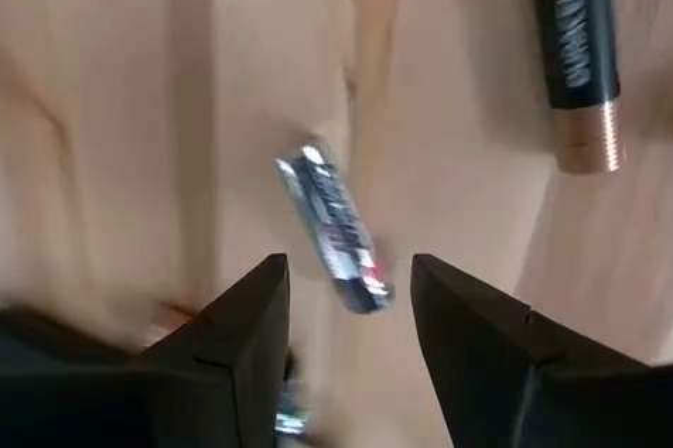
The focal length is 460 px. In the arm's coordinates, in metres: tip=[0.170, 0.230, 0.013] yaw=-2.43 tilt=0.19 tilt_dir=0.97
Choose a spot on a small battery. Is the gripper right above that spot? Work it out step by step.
Small battery: at (334, 231)
Going straight down, the gripper lands at: (364, 235)
Offset right in the image ≈ -0.009 m
Offset up in the image ≈ 0.002 m
Image right, in the arm's axes = (cos(yaw), sin(yaw)) = (cos(-2.43), sin(-2.43)) = (-0.757, -0.653)
Image up, in the arm's axes = (-sin(yaw), cos(yaw)) = (0.653, -0.757)
Move = offset right × image right + offset up × image up = -0.009 × (-0.757, -0.653) + 0.002 × (0.653, -0.757) = (0.008, 0.004) m
Target = tip + move = (0.170, 0.230) + (0.008, 0.004) = (0.178, 0.234) m
Distance to move = √(0.008² + 0.004²) = 0.009 m
Lined up (within 0.02 m)? 0.009 < 0.02, so yes
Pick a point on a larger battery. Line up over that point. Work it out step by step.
Larger battery: at (577, 55)
Going straight down, the gripper lands at: (364, 235)
Offset right in the image ≈ 0.043 m
Offset up in the image ≈ 0.049 m
Image right, in the arm's axes = (cos(yaw), sin(yaw)) = (cos(-2.43), sin(-2.43)) = (-0.757, -0.653)
Image up, in the arm's axes = (-sin(yaw), cos(yaw)) = (0.653, -0.757)
Move = offset right × image right + offset up × image up = 0.043 × (-0.757, -0.653) + 0.049 × (0.653, -0.757) = (-0.001, -0.065) m
Target = tip + move = (0.170, 0.230) + (-0.001, -0.065) = (0.169, 0.165) m
Distance to move = √((-0.001)² + (-0.065)²) = 0.065 m
Lined up to begin with (within 0.02 m)? 0.065 ≥ 0.02, so no
